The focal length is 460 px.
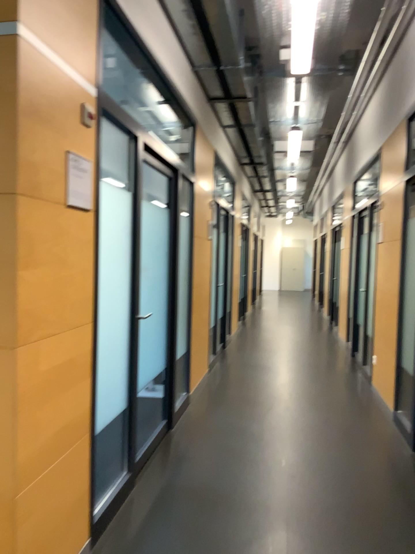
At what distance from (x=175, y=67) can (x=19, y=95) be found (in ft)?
7.59

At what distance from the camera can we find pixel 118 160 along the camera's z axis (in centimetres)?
244

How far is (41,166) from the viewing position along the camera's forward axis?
1.62 m

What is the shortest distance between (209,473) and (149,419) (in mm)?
1080

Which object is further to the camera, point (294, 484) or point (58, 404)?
point (294, 484)

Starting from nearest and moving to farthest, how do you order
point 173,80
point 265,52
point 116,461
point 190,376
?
point 116,461 < point 173,80 < point 265,52 < point 190,376

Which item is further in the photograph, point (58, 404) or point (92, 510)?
point (92, 510)

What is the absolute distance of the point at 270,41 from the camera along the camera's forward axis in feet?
12.6

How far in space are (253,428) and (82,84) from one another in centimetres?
286

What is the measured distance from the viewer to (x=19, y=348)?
1536 mm

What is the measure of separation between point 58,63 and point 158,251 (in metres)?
1.77

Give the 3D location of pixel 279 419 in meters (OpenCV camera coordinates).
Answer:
(0.60, 1.23, 3.90)

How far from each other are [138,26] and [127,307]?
1734 mm

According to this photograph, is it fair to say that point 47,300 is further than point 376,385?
No

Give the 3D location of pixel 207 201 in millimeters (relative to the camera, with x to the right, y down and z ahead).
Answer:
(-9, -794, 4918)

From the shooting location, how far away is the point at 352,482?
9.34 ft

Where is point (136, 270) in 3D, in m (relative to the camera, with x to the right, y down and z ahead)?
(-0.42, -0.03, 2.69)

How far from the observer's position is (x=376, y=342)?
177 inches

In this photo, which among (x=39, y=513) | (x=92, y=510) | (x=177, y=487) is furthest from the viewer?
(x=177, y=487)

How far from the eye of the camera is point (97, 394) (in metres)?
2.28

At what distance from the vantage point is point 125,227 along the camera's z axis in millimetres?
2482

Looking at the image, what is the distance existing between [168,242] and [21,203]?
204 cm

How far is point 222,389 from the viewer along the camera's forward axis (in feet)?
15.6
